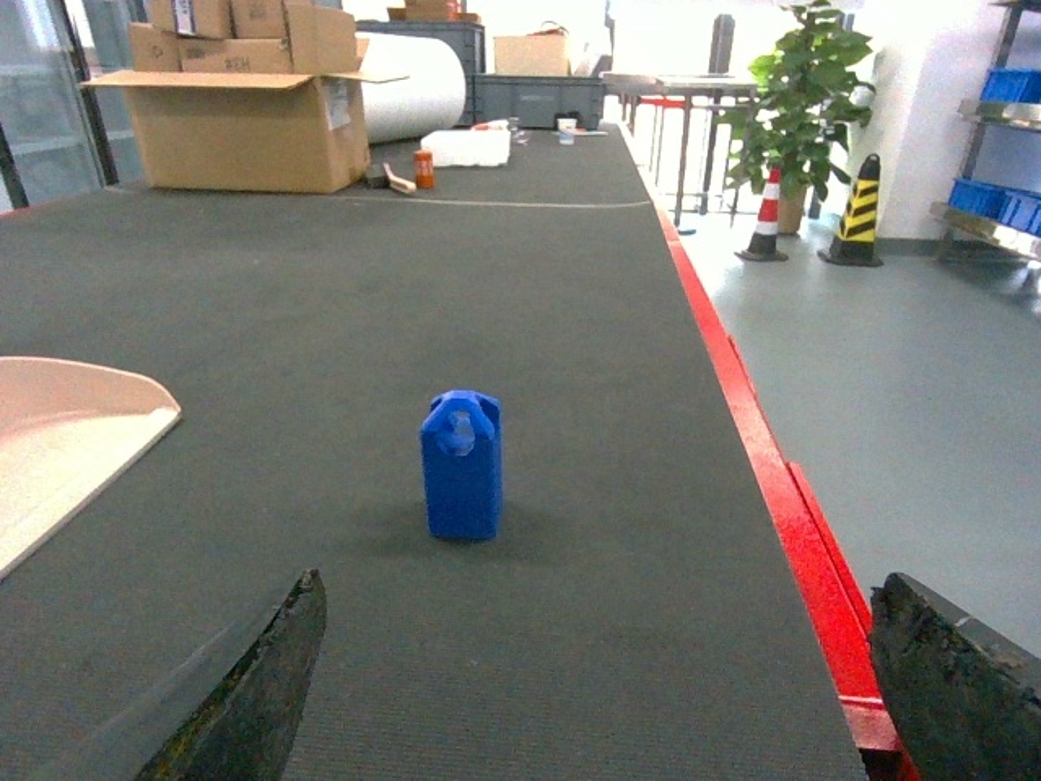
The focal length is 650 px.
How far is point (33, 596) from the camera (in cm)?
38.5
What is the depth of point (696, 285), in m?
0.90
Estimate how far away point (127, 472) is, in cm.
49.8
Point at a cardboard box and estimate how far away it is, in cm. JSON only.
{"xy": [153, 47], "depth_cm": 112.0}
